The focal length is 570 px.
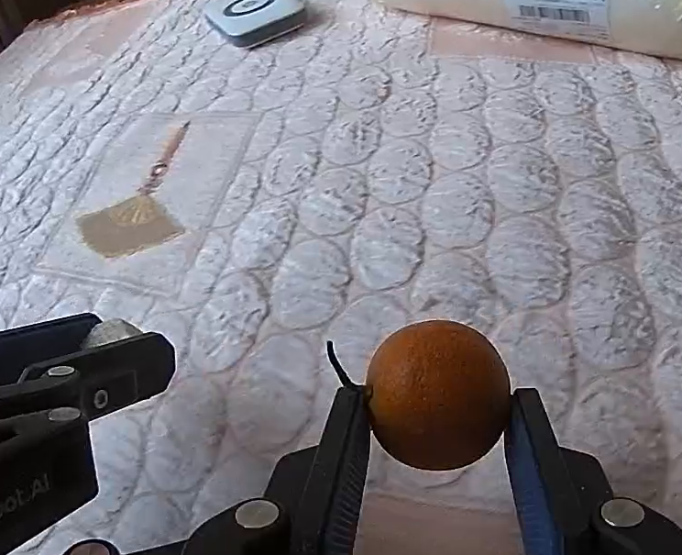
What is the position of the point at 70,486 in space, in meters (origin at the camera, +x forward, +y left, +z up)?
(0.096, 0.054, -0.040)

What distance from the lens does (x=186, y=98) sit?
349 mm

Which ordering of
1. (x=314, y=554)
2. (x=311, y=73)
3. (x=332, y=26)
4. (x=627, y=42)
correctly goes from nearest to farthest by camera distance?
(x=314, y=554)
(x=627, y=42)
(x=311, y=73)
(x=332, y=26)

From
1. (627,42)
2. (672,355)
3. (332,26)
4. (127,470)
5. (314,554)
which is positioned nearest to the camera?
(314,554)

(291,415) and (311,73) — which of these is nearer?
(291,415)

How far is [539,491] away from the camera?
0.269 ft

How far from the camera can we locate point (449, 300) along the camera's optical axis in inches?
7.82

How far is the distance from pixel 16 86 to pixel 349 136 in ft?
1.301

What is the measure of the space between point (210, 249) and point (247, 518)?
0.181 m

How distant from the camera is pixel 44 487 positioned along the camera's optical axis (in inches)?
3.56

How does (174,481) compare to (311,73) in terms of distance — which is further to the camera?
(311,73)

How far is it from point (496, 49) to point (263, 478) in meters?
0.263

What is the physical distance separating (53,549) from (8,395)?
97 millimetres

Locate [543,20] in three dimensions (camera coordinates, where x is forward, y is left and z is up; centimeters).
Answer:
(28.3, -11.2, 14.7)

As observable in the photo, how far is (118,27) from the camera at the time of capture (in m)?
0.486

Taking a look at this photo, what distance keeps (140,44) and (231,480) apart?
1.305 feet

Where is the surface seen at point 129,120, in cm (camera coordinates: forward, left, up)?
(34.8, 14.3, 10.2)

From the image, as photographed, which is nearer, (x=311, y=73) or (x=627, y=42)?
(x=627, y=42)

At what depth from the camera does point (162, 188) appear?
0.943ft

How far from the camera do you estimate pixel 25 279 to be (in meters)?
0.268

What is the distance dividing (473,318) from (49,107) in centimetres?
38.6

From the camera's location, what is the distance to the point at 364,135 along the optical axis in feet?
0.909

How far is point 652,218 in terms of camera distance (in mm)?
200
